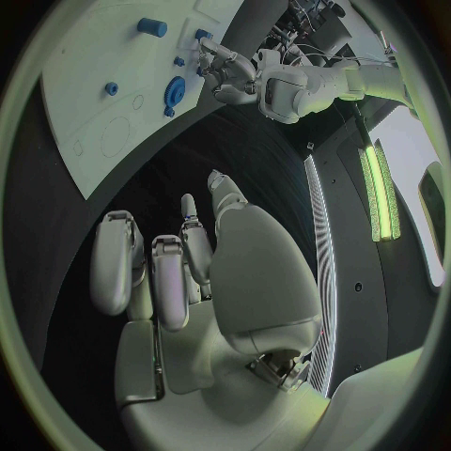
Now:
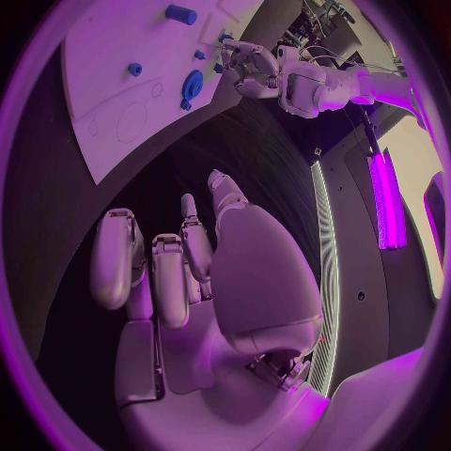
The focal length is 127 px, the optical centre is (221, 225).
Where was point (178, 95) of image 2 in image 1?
[161, 103]
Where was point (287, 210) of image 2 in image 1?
[281, 207]
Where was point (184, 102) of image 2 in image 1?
[168, 110]
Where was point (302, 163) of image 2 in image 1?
[295, 158]
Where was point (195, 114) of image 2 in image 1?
[181, 118]
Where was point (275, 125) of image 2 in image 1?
[267, 122]
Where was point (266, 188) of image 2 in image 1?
[258, 186]
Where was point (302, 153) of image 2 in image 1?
[294, 148]
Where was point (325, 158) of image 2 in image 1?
[318, 152]
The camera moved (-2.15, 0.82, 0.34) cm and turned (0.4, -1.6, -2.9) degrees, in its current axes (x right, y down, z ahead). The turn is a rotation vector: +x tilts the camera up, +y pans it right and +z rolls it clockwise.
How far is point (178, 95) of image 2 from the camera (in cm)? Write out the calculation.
Same point in image 1: (161, 103)
Lens distortion: too large to triangulate
Depth by eye ≈ 20.7 cm
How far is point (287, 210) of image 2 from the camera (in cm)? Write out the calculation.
Same point in image 1: (281, 207)
Lens distortion: too large to triangulate
Depth by eye ≈ 113.9 cm
